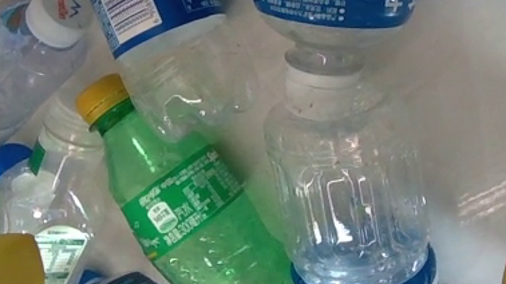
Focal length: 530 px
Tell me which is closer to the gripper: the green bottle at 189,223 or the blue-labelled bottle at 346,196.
blue-labelled bottle
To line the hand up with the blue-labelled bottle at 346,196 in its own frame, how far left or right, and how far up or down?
right by 1.1 inches; down by 2.4 inches
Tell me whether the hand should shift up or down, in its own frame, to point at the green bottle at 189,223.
down
